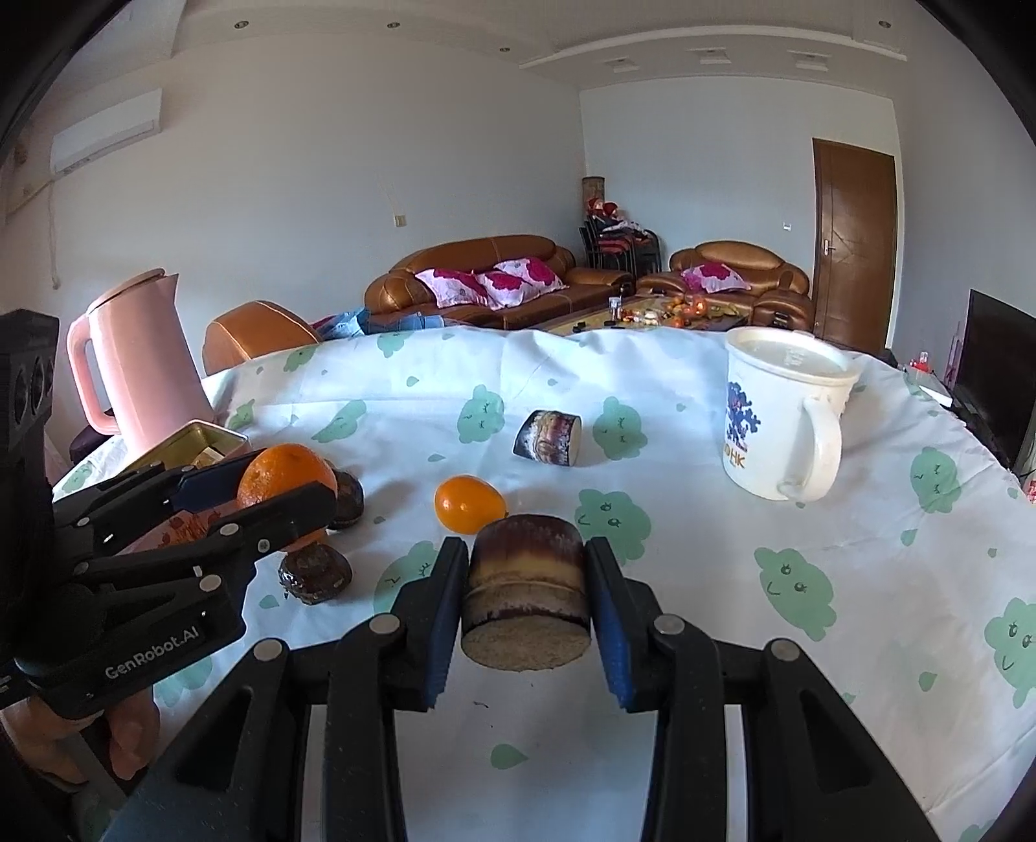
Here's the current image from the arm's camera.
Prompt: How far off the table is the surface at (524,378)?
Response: 2.8 cm

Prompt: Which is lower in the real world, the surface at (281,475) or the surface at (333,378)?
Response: the surface at (333,378)

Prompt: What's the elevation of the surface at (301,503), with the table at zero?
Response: 8.4 cm

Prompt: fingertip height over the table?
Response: 6.4 cm

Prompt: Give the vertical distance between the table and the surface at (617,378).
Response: 3.1 cm

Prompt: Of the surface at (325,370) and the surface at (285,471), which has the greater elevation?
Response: the surface at (285,471)

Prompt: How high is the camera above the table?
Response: 16.2 cm

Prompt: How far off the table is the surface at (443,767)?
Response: 0.0 cm

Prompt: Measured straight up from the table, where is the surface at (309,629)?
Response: 0.0 cm

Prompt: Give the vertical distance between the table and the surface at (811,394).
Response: 8.0 cm

